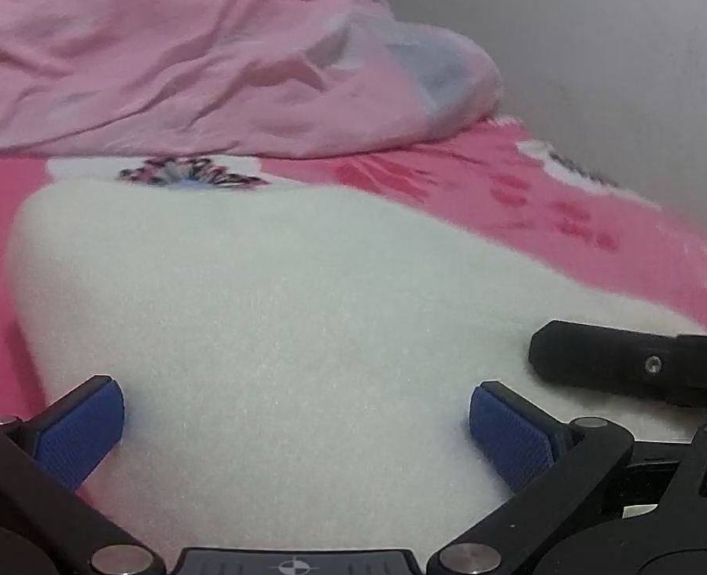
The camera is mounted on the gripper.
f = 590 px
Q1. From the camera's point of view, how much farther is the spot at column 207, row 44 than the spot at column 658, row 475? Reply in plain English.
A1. Roughly 18.7 inches.

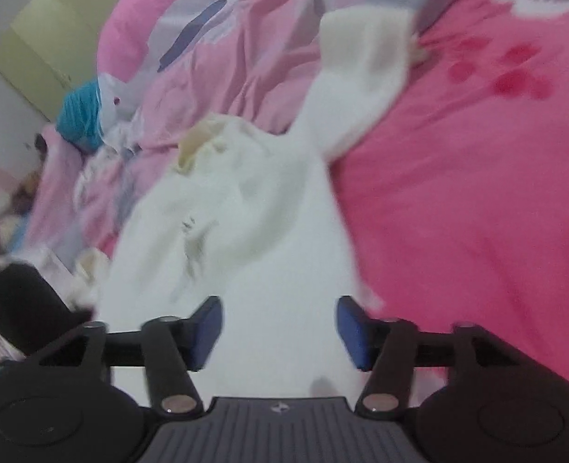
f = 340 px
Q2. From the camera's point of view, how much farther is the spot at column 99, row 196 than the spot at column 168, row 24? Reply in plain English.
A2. Roughly 4.5 inches.

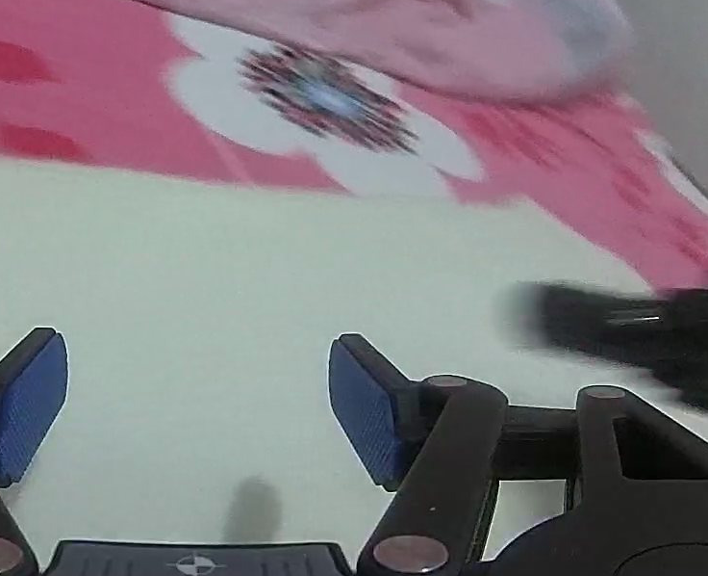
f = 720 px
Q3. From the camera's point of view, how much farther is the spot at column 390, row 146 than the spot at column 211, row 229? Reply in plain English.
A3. Roughly 8.1 inches.

